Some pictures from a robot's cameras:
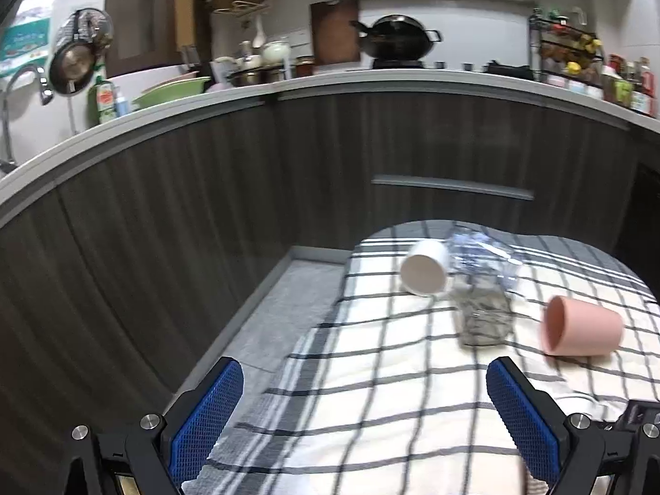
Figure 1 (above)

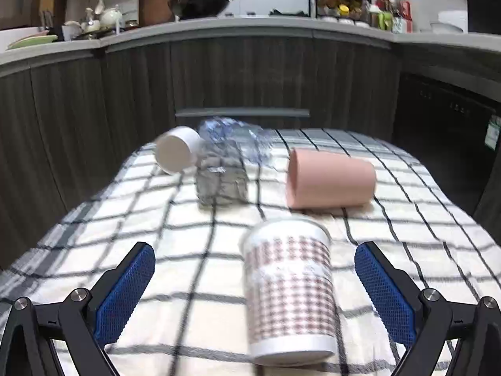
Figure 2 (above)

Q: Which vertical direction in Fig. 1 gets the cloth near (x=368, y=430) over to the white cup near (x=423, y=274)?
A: Up.
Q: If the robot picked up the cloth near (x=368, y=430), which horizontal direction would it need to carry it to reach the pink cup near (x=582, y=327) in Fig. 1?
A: Right.
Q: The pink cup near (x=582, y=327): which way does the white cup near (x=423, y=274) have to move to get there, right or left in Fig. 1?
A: Right.
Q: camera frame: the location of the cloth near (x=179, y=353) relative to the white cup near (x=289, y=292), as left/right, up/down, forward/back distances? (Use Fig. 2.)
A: Left: 7.3cm, then down: 6.0cm, then forward: 0.6cm.
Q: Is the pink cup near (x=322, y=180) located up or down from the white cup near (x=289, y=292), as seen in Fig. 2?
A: Up.
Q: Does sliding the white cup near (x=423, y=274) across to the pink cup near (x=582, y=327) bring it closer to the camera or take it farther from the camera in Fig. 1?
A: Closer.
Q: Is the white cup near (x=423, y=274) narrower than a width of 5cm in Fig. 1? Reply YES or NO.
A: NO.
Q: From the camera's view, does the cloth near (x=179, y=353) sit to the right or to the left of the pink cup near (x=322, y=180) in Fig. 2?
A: Left.
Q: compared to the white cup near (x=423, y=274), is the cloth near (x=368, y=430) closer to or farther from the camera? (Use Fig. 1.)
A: Closer.
